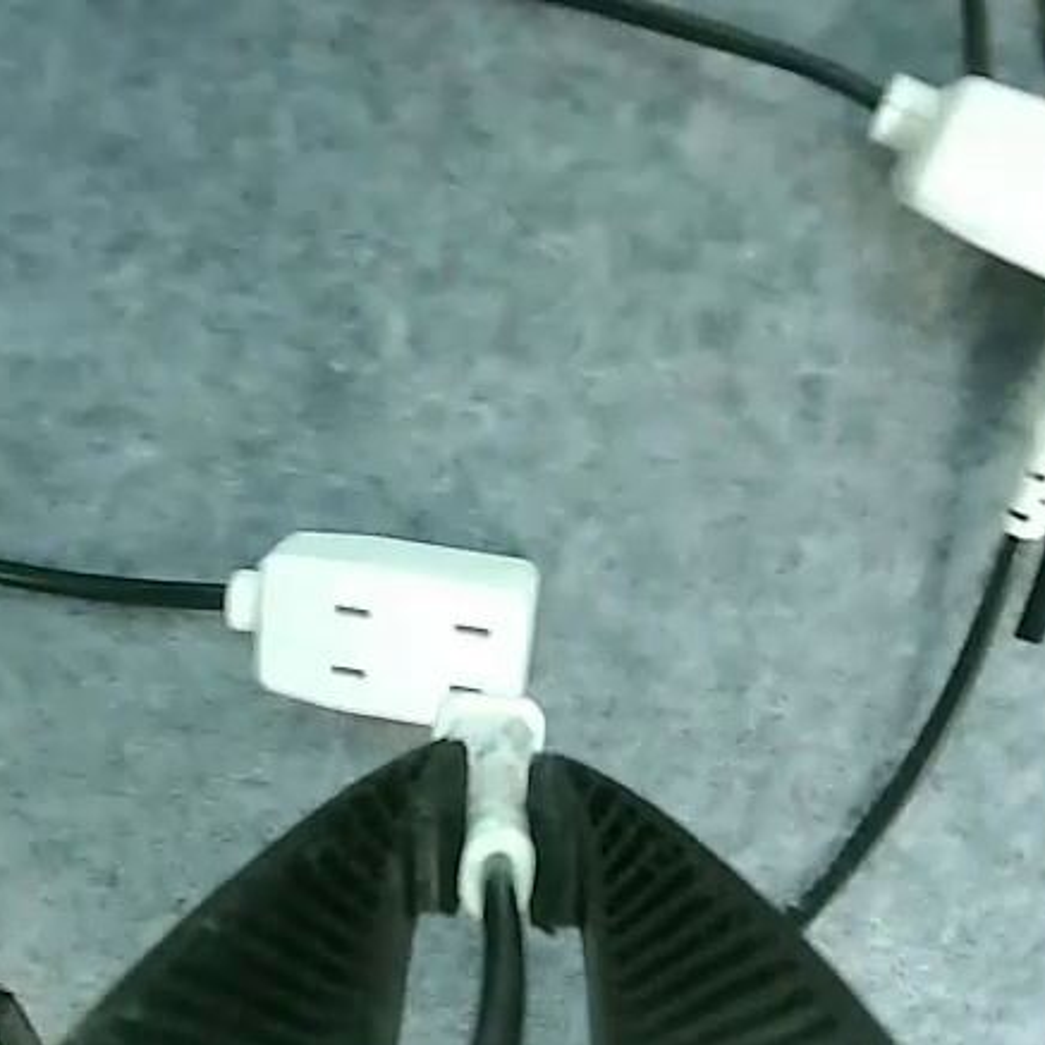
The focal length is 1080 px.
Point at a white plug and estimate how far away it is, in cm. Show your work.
Pixel: (379, 627)
Edges: (225, 604), (530, 650)
Size in the image = sqrt((530 - 225)^2 + (650 - 604)^2) = 308 px
True size ≈ 5.7 cm
Distance from the camera = focal length * true size / size in the image = 1080 * 5.7 / 308 = 20.0 cm
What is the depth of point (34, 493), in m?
0.20
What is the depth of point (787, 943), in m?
0.10
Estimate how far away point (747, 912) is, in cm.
9.9
